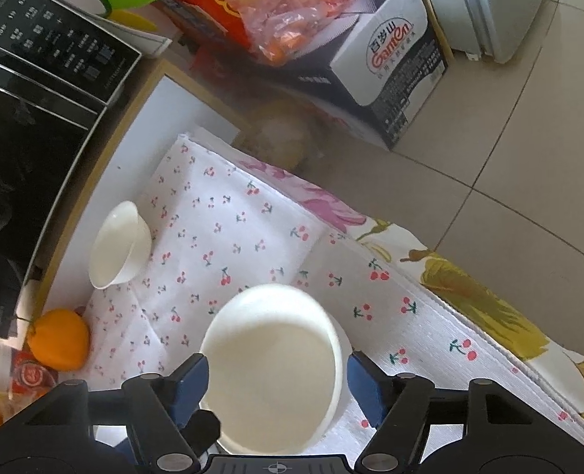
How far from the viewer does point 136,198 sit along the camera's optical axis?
0.479 metres

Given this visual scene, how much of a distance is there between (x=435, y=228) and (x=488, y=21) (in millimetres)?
380

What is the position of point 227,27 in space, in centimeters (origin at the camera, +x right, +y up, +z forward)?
(-10.5, 36.4, 51.8)

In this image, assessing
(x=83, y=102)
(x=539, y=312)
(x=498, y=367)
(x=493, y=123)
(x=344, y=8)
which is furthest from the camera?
(x=493, y=123)

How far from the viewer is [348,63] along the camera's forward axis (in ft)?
1.530

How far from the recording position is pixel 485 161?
518 millimetres

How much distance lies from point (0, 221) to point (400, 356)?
1.497 feet

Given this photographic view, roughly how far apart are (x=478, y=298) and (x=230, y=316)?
0.546 ft

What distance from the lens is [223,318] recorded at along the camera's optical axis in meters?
0.234

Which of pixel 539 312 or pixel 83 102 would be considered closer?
pixel 83 102

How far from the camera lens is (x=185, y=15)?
0.509 meters

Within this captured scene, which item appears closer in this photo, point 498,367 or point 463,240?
point 498,367

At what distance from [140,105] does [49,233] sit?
0.246 metres

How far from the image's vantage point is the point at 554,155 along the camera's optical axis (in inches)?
17.64

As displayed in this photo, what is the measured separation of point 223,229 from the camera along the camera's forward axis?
0.341 metres

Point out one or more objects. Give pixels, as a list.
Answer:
- deep bowl (273, 370)

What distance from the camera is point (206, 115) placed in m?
0.497

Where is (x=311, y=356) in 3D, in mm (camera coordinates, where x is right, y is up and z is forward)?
(13, -77, 218)
